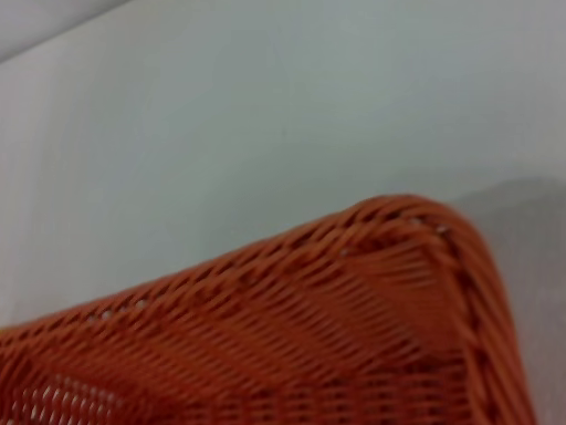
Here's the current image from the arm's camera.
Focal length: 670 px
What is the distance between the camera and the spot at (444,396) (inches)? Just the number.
10.3

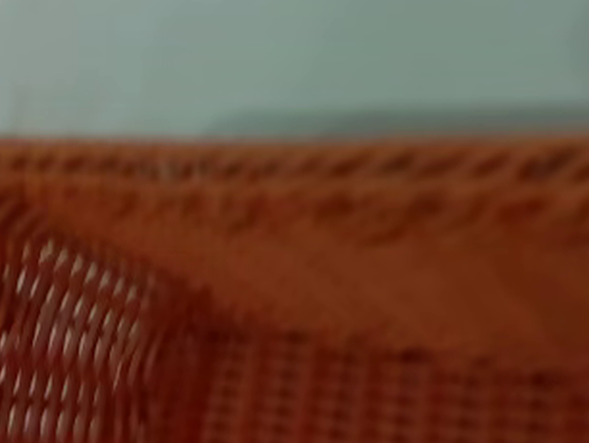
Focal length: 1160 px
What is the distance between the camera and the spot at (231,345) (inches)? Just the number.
13.9

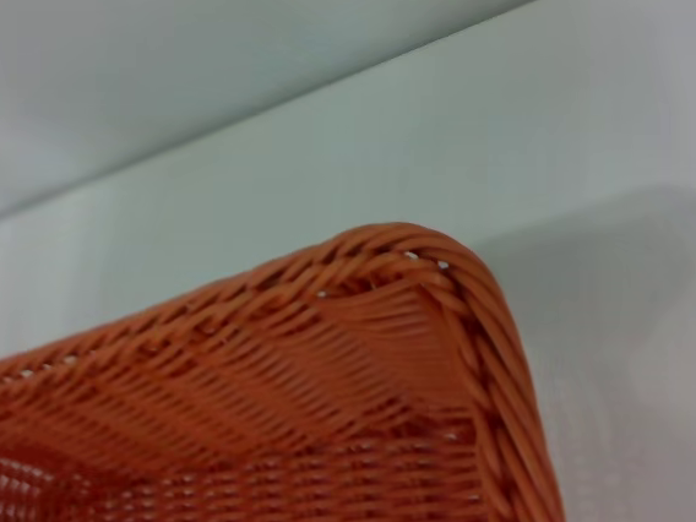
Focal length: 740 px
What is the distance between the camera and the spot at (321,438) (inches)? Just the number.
13.8

